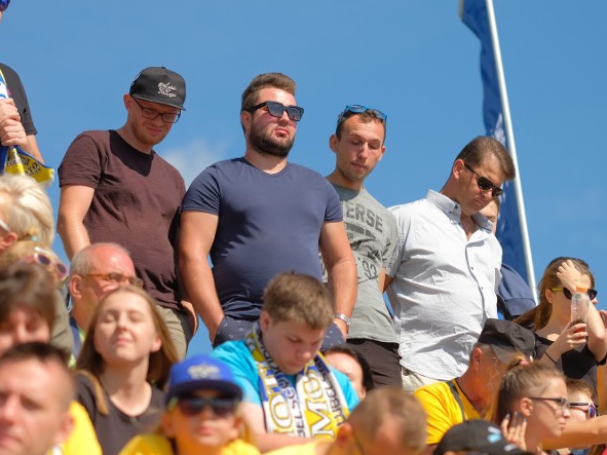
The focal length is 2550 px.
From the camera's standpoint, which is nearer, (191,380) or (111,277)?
(191,380)

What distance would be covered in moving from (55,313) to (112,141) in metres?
5.08

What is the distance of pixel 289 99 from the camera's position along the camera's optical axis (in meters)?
14.7

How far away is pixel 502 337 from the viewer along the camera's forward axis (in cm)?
1390

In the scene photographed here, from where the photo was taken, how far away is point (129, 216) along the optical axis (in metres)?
13.9

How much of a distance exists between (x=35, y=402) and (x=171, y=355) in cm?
352

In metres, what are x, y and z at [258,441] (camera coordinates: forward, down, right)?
(10.68, 0.89, -0.19)

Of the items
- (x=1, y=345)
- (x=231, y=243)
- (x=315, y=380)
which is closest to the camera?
(x=1, y=345)

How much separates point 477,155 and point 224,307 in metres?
3.20

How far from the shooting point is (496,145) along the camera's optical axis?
53.7 ft

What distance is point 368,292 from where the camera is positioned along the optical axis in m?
15.2

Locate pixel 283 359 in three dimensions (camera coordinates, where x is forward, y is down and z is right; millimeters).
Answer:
(11287, 586, -86)

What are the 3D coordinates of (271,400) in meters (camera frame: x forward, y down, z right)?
(11.23, 0.76, -0.14)

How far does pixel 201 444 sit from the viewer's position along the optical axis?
29.1 ft

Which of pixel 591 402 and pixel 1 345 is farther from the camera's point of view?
pixel 591 402

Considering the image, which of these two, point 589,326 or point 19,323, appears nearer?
point 19,323

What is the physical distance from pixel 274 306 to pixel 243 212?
271cm

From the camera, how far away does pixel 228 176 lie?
1411 cm

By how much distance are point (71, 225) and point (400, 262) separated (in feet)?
10.9

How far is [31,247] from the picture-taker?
10.8m

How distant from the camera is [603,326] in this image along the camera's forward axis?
53.9ft

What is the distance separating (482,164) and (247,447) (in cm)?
706

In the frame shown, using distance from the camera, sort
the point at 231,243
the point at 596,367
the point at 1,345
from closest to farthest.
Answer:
the point at 1,345
the point at 231,243
the point at 596,367
